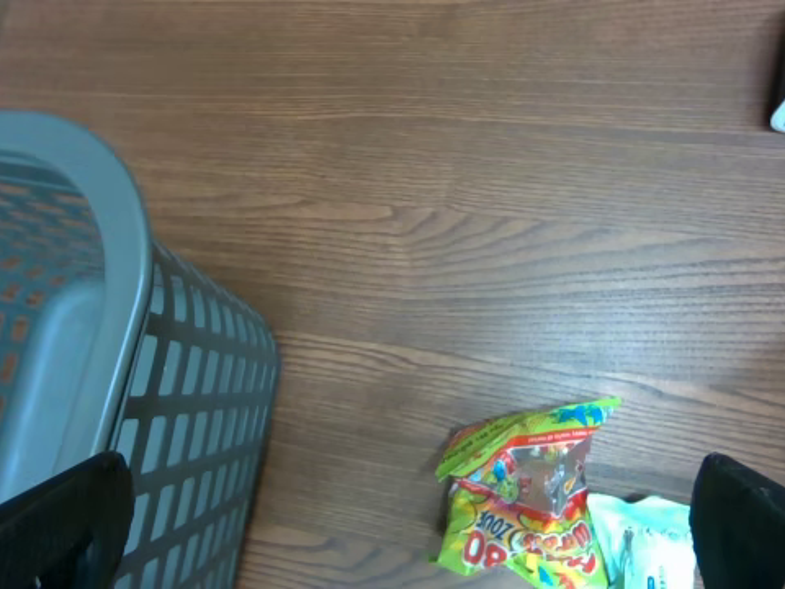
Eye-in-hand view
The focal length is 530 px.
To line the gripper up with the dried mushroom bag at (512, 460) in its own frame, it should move 7.9cm right and 20.4cm down.
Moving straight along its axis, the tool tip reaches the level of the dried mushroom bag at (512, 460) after 22.2cm.
